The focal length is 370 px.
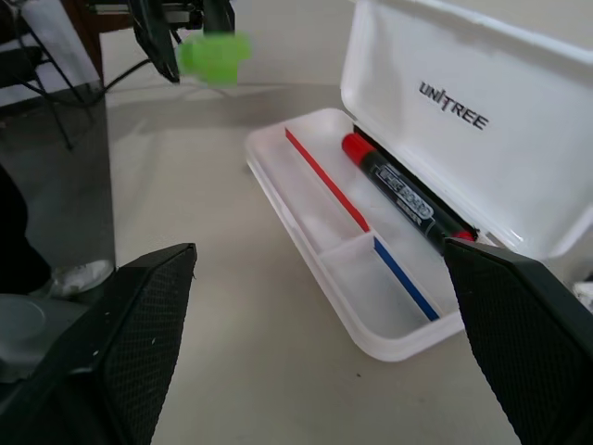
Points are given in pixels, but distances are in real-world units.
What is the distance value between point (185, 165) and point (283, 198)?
0.323 ft

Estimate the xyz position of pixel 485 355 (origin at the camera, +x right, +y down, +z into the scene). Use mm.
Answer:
(42, 29, 80)

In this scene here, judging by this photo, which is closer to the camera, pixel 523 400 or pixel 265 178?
pixel 523 400

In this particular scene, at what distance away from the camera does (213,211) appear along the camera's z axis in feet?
0.845

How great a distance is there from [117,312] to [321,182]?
21.0 centimetres

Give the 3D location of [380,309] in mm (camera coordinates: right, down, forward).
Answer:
(45, 44, 186)

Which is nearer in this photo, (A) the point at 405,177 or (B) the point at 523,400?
(B) the point at 523,400

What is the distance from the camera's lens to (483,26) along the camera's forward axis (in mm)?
172

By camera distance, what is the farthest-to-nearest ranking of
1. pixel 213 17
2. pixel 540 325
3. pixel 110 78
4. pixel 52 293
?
pixel 52 293
pixel 110 78
pixel 213 17
pixel 540 325

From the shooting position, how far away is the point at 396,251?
21.2cm

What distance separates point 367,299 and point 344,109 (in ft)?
0.659

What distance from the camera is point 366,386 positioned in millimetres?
162

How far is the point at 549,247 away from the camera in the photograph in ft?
0.570

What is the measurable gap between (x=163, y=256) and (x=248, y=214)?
167 mm

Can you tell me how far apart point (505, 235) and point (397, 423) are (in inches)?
4.34

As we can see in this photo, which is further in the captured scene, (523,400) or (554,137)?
(554,137)

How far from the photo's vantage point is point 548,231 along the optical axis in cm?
17.4

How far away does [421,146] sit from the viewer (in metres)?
0.235

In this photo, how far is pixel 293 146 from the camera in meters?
0.293

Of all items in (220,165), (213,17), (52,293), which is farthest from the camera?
(52,293)

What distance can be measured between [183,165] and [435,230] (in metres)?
0.202

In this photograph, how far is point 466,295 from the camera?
0.090 meters

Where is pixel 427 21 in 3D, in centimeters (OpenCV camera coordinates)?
(7.5, -11.1, 20.1)
